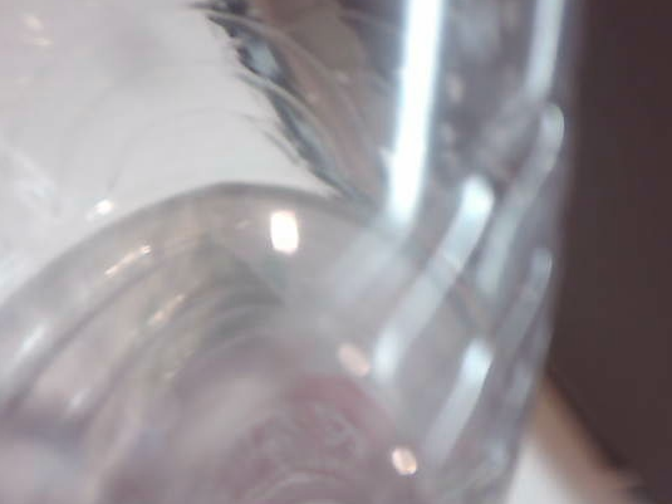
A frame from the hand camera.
the spot at pixel x=614, y=192 camera depth (cm) = 48.6
the spot at pixel x=631, y=43 distance from lens (cm) = 43.8
estimated depth of the spot at pixel x=647, y=429 (cm) = 57.2
distance the spot at pixel x=631, y=43 to the spot at pixel x=598, y=419 (cm) = 37.1
range the spot at pixel x=614, y=192 to the spot at pixel x=540, y=401 (cm) = 23.3
est. distance the spot at pixel x=557, y=259 to the spot at pixel x=647, y=429 (cm) = 20.6
range to the spot at pixel x=607, y=376 (cm) = 56.4
the spot at pixel x=557, y=259 depth from viewpoint (cm) = 53.3
